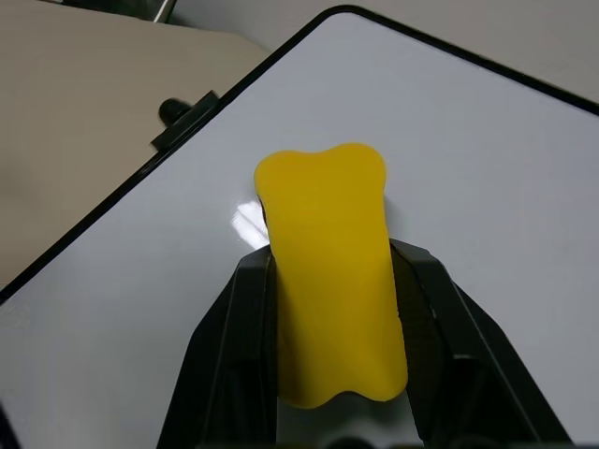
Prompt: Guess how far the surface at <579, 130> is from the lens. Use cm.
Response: 11.4

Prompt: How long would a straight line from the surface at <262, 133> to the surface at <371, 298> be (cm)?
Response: 7.1

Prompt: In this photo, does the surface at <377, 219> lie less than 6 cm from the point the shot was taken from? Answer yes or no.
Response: no

